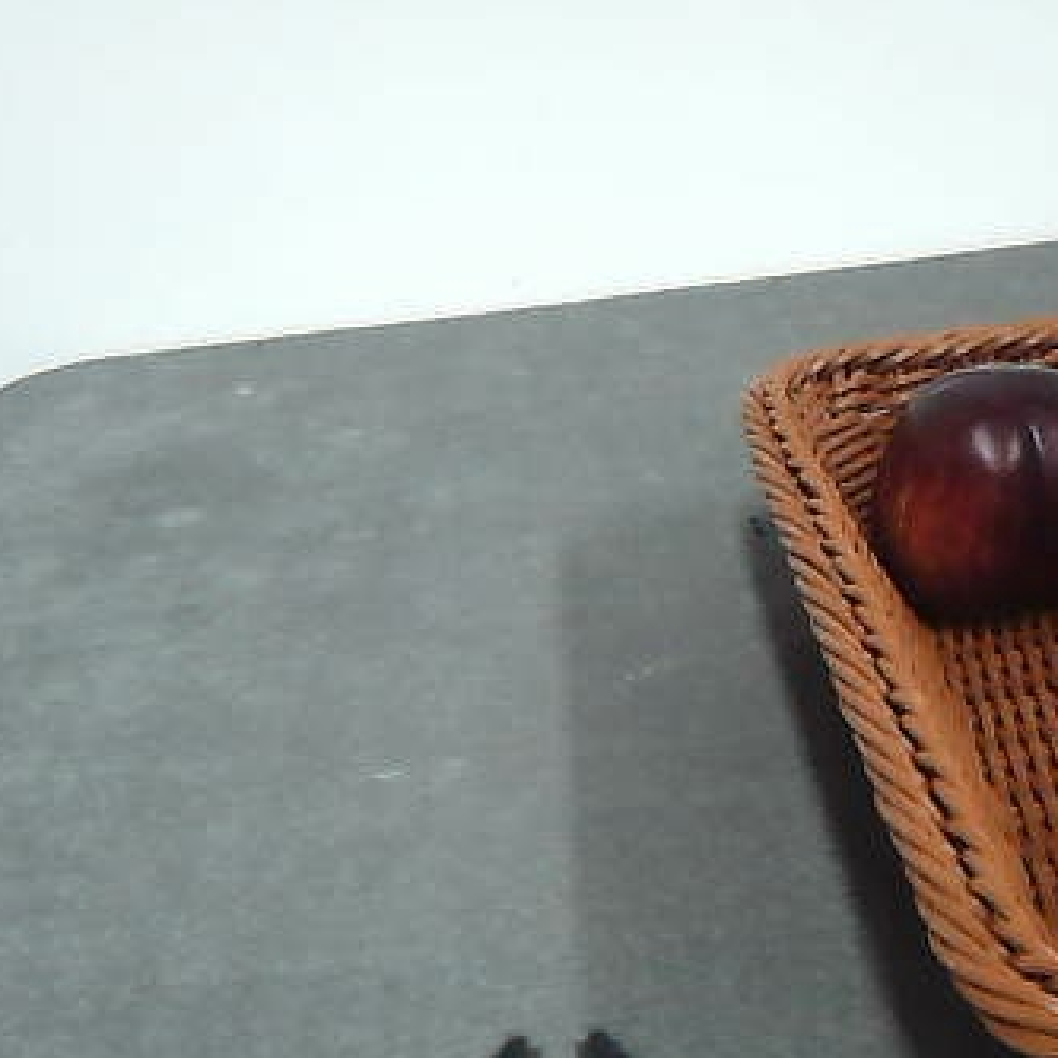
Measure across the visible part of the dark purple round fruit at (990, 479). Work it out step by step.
Physical span ≈ 6.3 cm
Edges: (967, 371), (1019, 610)
Apparent span = √((1019 - 967)² + (610 - 371)²) = 245 px
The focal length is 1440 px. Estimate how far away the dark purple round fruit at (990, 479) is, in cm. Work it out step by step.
Depth = focal length · physical span / apparent span = 1440 · 6.3 / 245 = 37.0 cm
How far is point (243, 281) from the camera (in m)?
0.701
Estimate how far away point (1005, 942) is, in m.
0.211
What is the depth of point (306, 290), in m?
0.704
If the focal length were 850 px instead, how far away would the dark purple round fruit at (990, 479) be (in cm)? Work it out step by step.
Depth = focal length · physical span / apparent span = 850 · 6.3 / 245 = 21.9 cm
